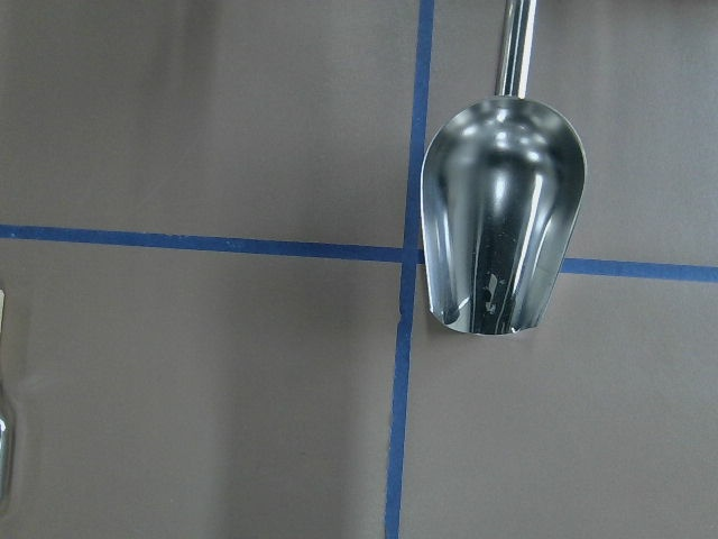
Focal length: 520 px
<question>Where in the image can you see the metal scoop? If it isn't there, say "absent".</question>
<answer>column 504, row 225</answer>
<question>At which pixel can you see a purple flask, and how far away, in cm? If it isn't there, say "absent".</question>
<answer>absent</answer>
